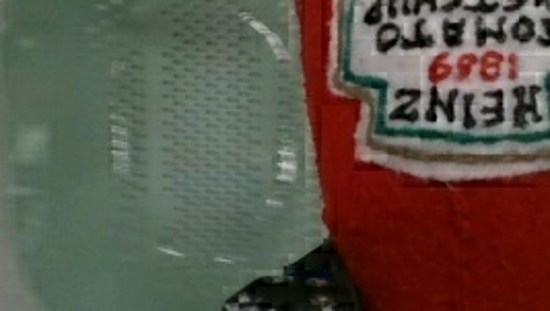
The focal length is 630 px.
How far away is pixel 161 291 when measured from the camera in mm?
368

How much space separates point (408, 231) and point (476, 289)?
1.7cm

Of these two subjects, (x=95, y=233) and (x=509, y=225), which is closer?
(x=509, y=225)

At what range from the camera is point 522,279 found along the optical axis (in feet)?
0.395

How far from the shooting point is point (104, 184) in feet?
1.200

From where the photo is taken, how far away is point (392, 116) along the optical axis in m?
0.120

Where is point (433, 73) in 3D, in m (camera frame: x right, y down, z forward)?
(0.030, -0.016, 0.118)

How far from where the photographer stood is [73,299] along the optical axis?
1.210ft

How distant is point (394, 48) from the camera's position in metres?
0.120

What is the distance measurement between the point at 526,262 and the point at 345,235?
0.035 meters

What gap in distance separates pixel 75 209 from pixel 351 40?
280 mm

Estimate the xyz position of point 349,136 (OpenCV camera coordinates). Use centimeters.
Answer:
(1.5, -0.4, 12.5)

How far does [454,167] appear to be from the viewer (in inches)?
4.64

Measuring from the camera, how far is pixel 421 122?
119 mm

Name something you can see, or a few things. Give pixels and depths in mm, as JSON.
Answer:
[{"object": "white label", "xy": [462, 40], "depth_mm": 117}]

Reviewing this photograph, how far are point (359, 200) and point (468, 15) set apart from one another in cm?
4.1

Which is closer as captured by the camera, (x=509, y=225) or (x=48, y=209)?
(x=509, y=225)
